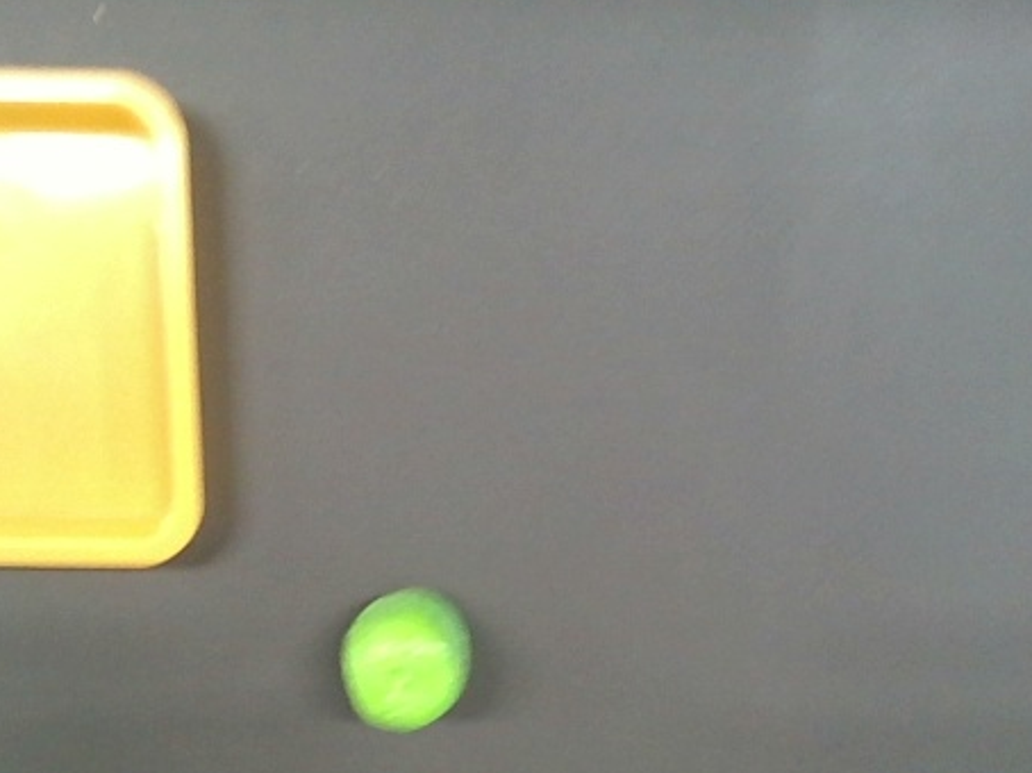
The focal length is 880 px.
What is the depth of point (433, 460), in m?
0.527
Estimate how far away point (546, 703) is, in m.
0.560
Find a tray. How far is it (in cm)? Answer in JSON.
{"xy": [182, 312], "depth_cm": 48.1}
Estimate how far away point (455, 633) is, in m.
0.516
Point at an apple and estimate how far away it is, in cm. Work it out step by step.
Pixel: (408, 660)
Opposite edges: (405, 589), (405, 733)
Span in pixels = 733 - 589 = 144 px
True span ≈ 8.3 cm
Depth = focal length * true span / span in pixels = 880 * 8.3 / 144 = 50.7 cm
